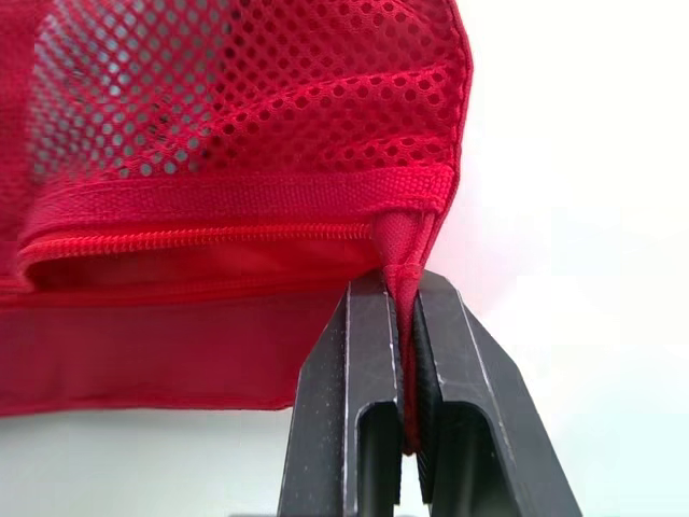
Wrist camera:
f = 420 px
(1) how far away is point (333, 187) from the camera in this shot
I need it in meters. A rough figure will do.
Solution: Somewhere near 0.10 m.
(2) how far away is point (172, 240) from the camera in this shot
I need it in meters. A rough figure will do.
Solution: Somewhere near 0.10 m.
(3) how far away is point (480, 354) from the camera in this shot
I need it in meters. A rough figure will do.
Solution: Somewhere near 0.07 m.
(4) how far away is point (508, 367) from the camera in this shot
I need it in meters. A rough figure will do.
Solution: Somewhere near 0.07 m.
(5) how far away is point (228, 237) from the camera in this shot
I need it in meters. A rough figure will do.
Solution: Somewhere near 0.10 m.
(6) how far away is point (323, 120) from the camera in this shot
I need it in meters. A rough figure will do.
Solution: Somewhere near 0.10 m.
